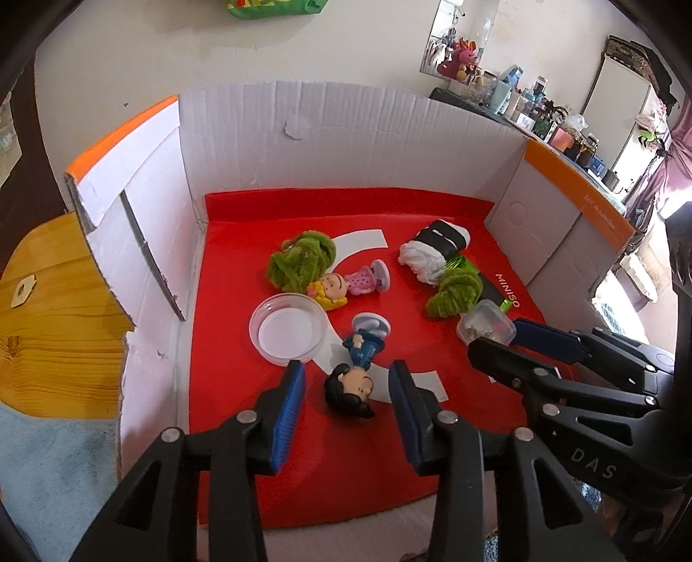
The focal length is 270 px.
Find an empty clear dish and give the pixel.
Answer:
(289, 332)

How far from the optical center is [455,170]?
0.189 metres

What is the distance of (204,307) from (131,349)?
0.215 feet

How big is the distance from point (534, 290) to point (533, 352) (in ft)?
0.232

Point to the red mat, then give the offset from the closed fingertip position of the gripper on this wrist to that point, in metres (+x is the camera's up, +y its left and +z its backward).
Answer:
(242, 311), offset (0.028, 0.060, -0.015)

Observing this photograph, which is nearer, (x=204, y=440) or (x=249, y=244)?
(x=204, y=440)

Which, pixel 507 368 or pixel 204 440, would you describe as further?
pixel 507 368

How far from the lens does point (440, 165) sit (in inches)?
7.23

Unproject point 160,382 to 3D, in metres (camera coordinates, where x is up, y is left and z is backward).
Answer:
(-0.039, 0.087, -0.098)

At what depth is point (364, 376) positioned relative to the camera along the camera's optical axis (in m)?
0.112

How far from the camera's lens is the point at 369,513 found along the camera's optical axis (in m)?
0.089

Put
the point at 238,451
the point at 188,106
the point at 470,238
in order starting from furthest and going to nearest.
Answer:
the point at 470,238
the point at 188,106
the point at 238,451

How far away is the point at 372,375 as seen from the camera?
0.440 ft

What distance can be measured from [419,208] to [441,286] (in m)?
0.092

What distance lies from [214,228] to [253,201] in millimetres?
36

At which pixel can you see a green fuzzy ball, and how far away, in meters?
[302,260], 0.139 meters

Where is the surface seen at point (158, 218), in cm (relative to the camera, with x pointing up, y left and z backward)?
(4.1, 9.5, -10.4)

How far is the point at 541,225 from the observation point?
0.174m

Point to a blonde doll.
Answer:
(341, 287)

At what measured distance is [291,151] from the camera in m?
0.156

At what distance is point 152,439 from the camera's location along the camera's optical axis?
7.6 centimetres
